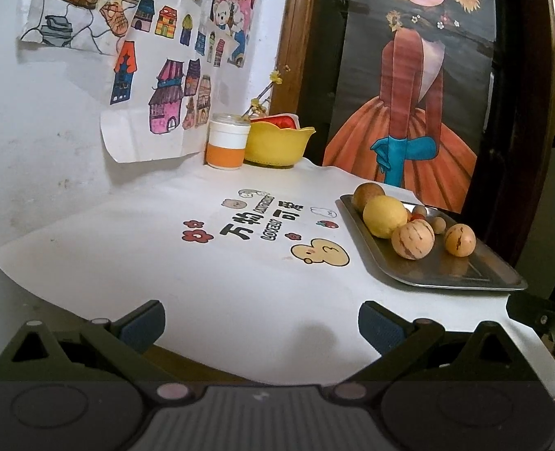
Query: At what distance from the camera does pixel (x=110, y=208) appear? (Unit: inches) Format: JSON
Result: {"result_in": 12.1}
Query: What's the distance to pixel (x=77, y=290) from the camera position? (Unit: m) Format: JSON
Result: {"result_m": 0.171}
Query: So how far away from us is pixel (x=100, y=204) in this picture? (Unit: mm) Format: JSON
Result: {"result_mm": 311}
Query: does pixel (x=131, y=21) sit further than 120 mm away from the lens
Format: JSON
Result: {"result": true}
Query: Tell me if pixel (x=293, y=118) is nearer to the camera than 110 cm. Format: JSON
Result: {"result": true}
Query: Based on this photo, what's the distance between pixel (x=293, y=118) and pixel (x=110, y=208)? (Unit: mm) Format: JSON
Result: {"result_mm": 471}
